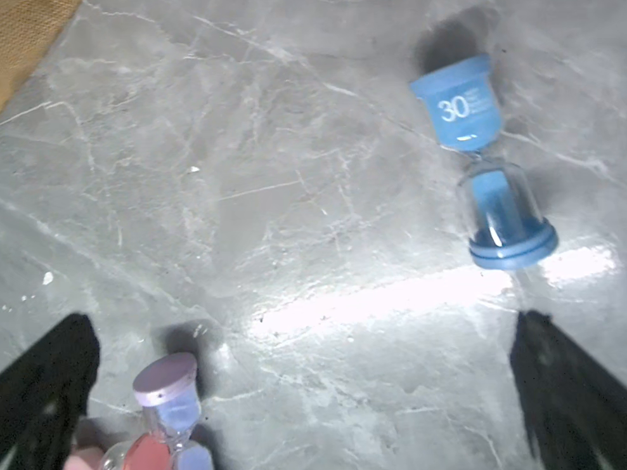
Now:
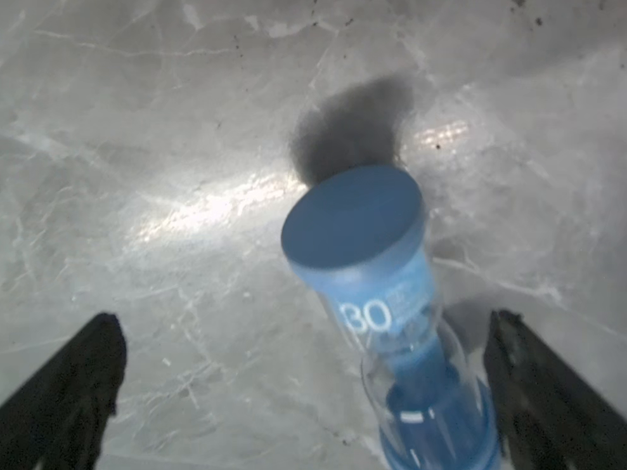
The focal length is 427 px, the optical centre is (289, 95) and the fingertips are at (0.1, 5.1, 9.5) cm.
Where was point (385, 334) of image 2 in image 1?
[468, 148]
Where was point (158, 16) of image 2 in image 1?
out of view
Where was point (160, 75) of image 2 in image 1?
[346, 12]
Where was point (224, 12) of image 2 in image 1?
out of view
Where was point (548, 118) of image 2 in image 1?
[574, 30]
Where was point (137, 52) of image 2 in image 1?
[336, 1]
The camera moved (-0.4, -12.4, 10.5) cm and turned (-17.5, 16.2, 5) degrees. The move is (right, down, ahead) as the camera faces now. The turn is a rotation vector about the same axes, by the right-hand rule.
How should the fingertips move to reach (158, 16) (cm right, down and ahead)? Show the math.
In image 1: out of view, so can't triangulate
Depth by eye ≈ 13.5 cm
Right of the camera ≈ -4.2 cm
Down from the camera ≈ -2.3 cm
From the fingertips = (right, down, depth) - fingertips = (-4.2, -2.3, 13.5) - (0.1, 5.1, 9.5) = (-4.3, -7.4, 4.0) cm
If I closed now, would that point be between the fingertips? no
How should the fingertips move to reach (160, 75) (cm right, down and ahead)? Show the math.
In image 1: (346, 12)
Lens distortion: small
With the camera's turn undone = (346, 12) rotated by (17.5, -16.2, -5) degrees = (208, -138)
Parallax in y = -138 - 75 = -213 px
Pixels from centre = -138 - 95 = -233 px
Depth = (focal length · move down - pixels from centre · move ahead) / parallax = (427 · (-12.4) - (-233) · 10.5) / (-213) = (-5294.8 - (-2446.5)) / (-213) = -2848.3 / (-213) = 13.4 cm
Right of the camera = (x - centre x) · depth / focal length = (160 - 289) · 13.4 / 427 = -4.0 cm
Down from the camera = (y - centre y) · depth / focal length = (75 - 95) · 13.4 / 427 = -0.6 cm
From the fingertips = (right, down, depth) - fingertips = (-4.0, -0.6, 13.4) - (0.1, 5.1, 9.5) = (-4.1, -5.7, 3.9) cm
If I closed now, would that point be between the fingertips? no
